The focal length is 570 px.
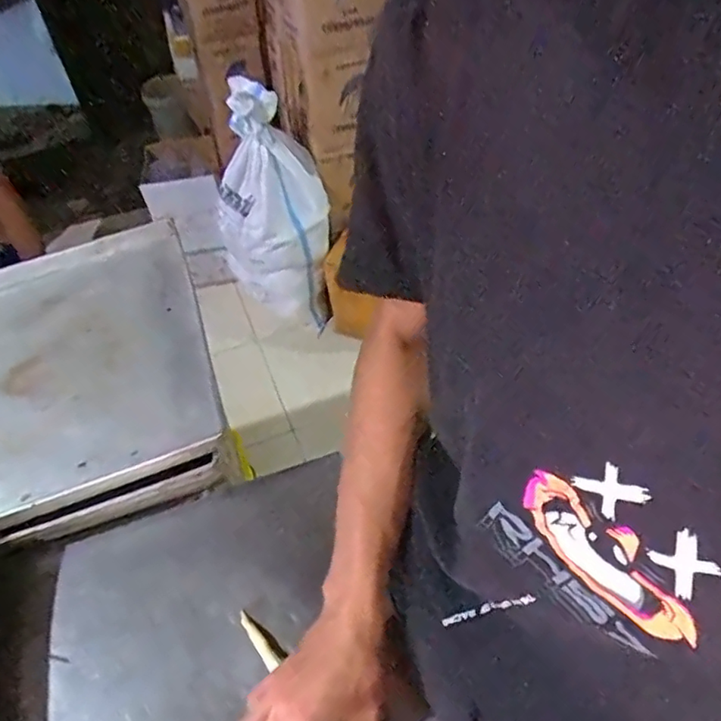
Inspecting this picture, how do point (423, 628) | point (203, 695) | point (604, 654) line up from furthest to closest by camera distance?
point (203, 695) → point (423, 628) → point (604, 654)

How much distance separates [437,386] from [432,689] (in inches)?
10.17

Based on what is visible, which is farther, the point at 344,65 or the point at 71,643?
the point at 344,65

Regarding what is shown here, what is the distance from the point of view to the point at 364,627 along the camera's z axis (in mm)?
428

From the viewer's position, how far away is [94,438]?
2.173 feet

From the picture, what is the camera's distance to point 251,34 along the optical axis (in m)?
1.81

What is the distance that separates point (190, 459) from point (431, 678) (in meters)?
0.32

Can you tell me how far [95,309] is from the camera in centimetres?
79.4

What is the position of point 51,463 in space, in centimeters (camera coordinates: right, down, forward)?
(-33.9, 11.3, 62.9)

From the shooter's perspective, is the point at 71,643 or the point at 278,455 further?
the point at 278,455

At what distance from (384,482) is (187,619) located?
0.25 meters

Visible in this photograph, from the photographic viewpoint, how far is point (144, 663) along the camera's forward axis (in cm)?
51.3

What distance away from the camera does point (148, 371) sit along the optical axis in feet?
2.34

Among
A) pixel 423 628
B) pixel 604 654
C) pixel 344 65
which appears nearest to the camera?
pixel 604 654

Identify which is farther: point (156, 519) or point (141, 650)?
point (156, 519)

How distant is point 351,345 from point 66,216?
116.8 cm

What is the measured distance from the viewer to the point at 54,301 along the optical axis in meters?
0.83

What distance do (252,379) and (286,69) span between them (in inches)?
38.89

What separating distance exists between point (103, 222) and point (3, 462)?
6.870ft

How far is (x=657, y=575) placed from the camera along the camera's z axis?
0.21 m

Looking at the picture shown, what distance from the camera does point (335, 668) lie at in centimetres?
42.5

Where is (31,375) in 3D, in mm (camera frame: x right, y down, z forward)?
(-410, 18, 715)

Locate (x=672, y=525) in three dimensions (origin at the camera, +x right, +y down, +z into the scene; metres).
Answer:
(0.105, 0.056, 0.193)
